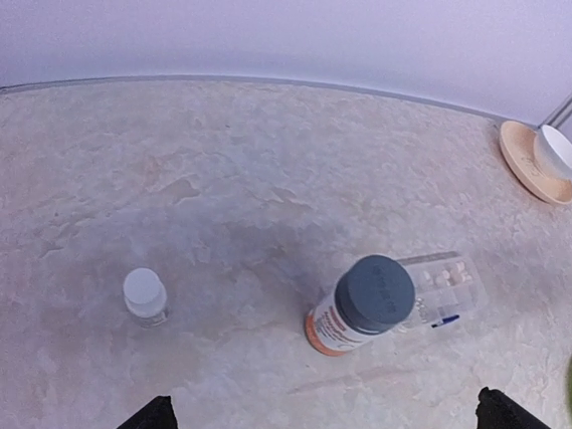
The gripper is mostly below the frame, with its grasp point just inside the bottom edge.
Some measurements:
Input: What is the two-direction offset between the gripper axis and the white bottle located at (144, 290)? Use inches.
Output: left 5.1 inches; down 1.9 inches
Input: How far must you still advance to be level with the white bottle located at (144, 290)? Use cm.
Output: 13.3 centimeters
